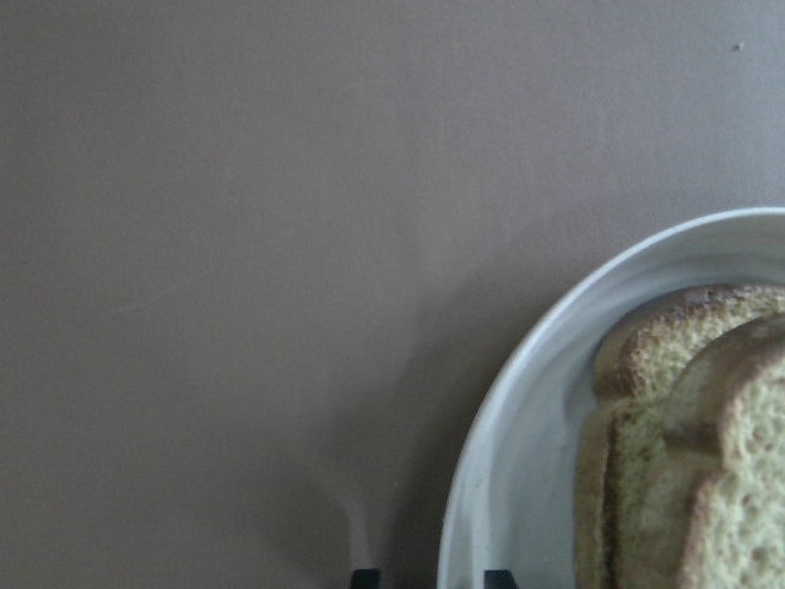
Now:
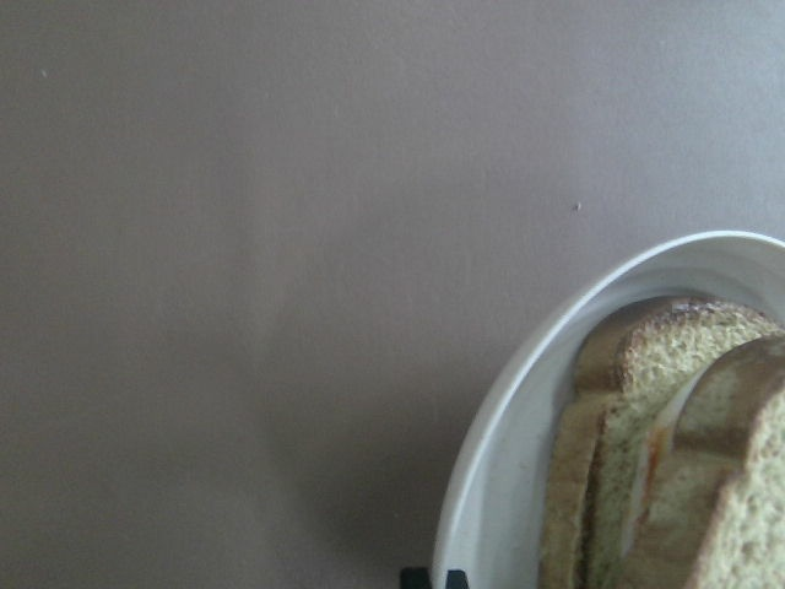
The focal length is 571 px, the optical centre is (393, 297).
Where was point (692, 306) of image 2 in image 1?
moved
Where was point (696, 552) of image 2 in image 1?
moved
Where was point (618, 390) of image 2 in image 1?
moved
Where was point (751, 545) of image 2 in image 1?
moved
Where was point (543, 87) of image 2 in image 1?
out of view
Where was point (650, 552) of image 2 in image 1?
moved
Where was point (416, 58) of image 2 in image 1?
out of view
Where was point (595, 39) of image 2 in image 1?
out of view
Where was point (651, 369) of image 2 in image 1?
moved
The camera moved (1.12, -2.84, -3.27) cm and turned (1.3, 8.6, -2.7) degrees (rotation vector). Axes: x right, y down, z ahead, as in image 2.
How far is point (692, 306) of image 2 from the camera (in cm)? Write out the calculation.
Same point in image 1: it moved, so can't triangulate
Estimated depth ≈ 17.6 cm
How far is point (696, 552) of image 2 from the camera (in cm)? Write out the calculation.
Same point in image 1: it moved, so can't triangulate
Estimated depth ≈ 12.8 cm
